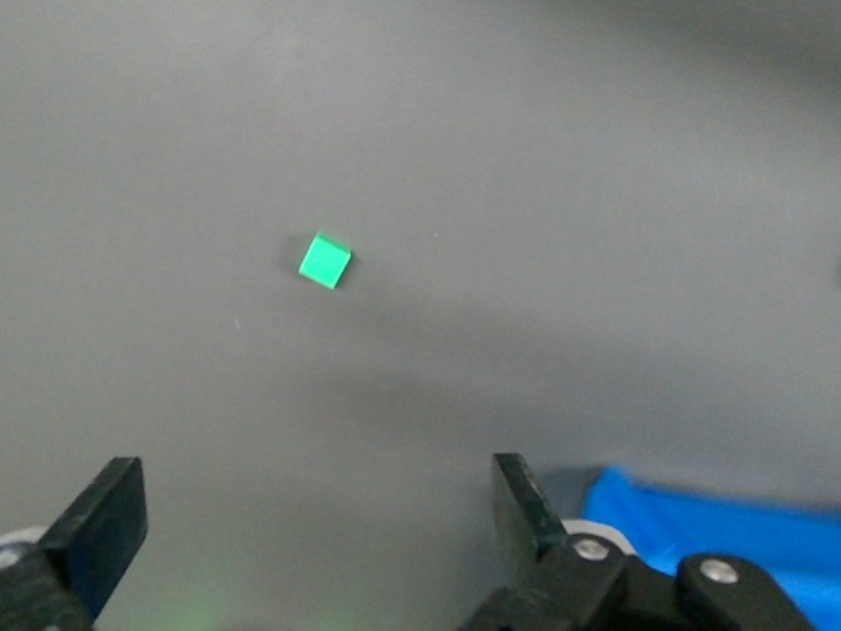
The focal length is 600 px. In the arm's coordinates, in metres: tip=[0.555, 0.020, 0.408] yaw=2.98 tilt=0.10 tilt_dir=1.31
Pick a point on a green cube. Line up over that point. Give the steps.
Green cube: pixel (325, 261)
Where the gripper would land: (350, 252)
Error right in the picture ≈ -0.024 m
Error up in the picture ≈ -0.007 m
Picture right, in the arm's axes = (cos(yaw), sin(yaw)) = (cos(2.98), sin(2.98)) = (-0.987, 0.161)
Picture up, in the arm's axes = (-sin(yaw), cos(yaw)) = (-0.161, -0.987)
Move = error right × picture right + error up × picture up = -0.024 × (-0.987, 0.161) + (-0.007) × (-0.161, -0.987) = (0.025, 0.003) m
Goal = tip + move = (0.555, 0.020) + (0.025, 0.003) = (0.580, 0.023) m
Distance to move = √(0.025² + 0.003²) = 0.025 m
Lined up already (within 0.02 m)? 0.025 ≥ 0.02, so no
